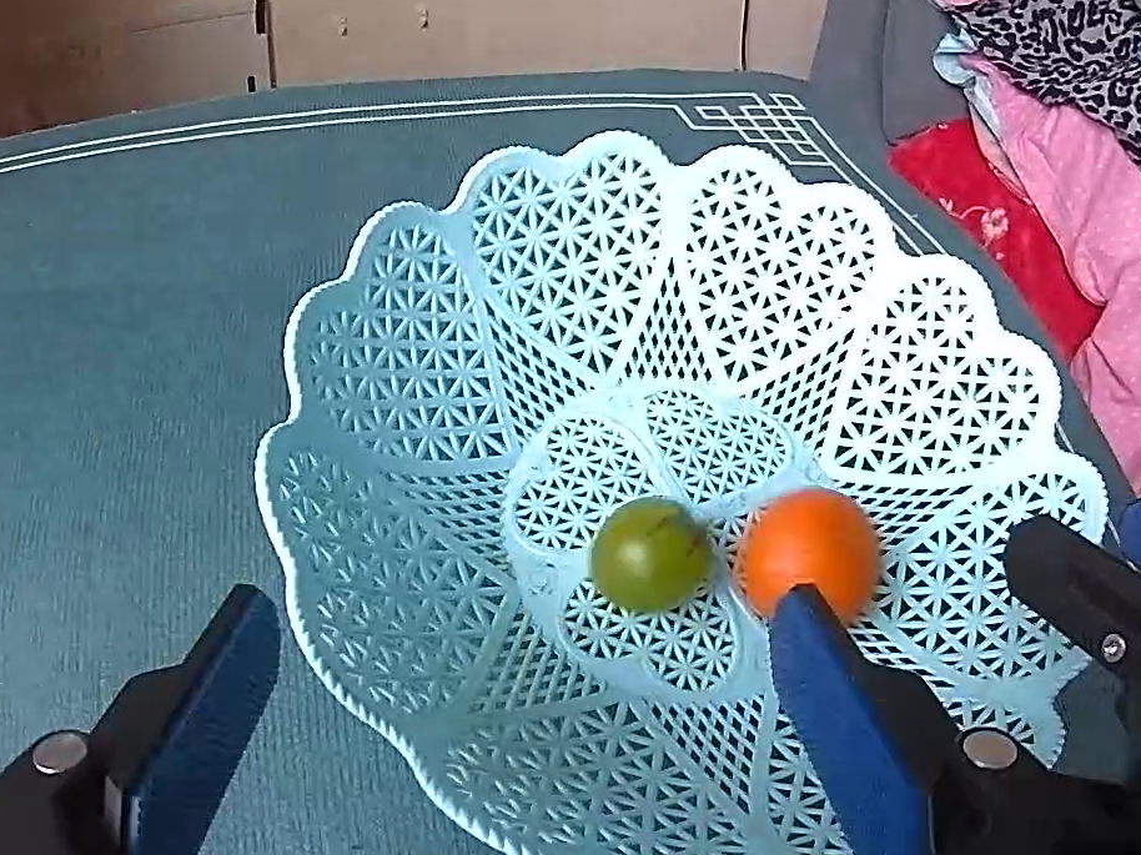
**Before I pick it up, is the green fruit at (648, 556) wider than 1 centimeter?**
Yes.

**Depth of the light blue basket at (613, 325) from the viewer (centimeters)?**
About 24.8 centimeters.

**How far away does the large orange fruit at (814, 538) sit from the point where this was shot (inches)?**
About 7.2 inches.

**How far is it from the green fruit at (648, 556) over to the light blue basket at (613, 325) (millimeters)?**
About 88 millimeters.

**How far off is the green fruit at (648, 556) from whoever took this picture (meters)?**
About 0.187 meters.

